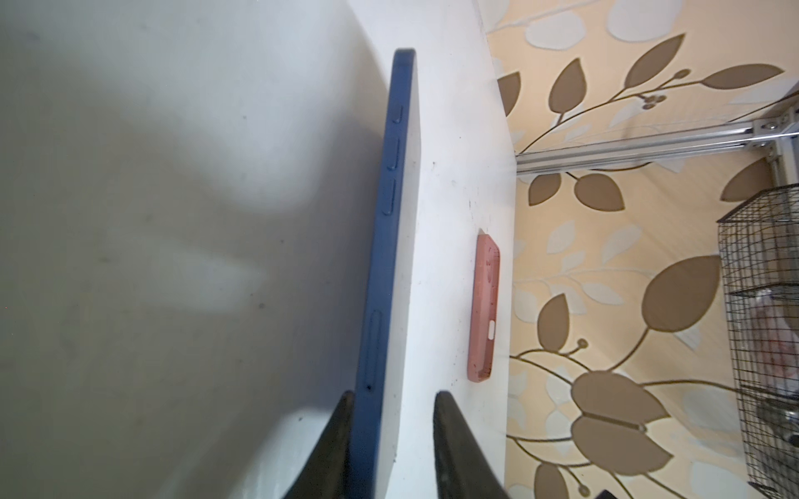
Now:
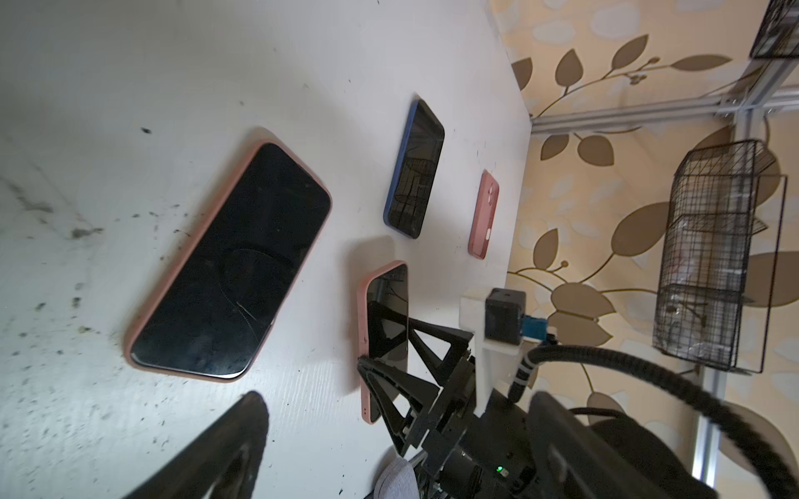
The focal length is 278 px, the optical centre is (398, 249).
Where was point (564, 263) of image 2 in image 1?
[582, 343]
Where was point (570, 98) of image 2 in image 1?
[564, 129]
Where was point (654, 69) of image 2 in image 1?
[679, 87]
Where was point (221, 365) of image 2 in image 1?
out of view
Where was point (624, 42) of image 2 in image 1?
[650, 47]
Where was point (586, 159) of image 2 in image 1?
[587, 203]
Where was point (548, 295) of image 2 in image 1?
[567, 390]
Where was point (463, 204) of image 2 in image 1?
[456, 299]
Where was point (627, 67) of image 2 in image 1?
[644, 85]
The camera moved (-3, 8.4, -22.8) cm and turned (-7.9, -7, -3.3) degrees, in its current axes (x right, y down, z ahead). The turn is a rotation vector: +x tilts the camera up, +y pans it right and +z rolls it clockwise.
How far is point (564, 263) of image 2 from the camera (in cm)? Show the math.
In image 1: (582, 343)
Lens distortion: small
With the camera's turn undone = (582, 343) rotated by (7.9, 7, 3.3) degrees = (621, 320)
Shift in x = 621 − 564 = 57 px
Pixels from centre = 621 − 398 = 223 px
Depth = (focal length × move right − pixels from centre × move ahead) ÷ shift = (278 × (-3) − 223 × (-22.8)) ÷ 57 = (-834 − (-5084.4)) ÷ 57 = 4250.4 ÷ 57 = 74.6 cm
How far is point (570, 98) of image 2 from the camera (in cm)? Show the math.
In image 1: (564, 129)
Lens distortion: small, but non-square pixels can throw off triangulation
Depth by eye ≈ 69.1 cm
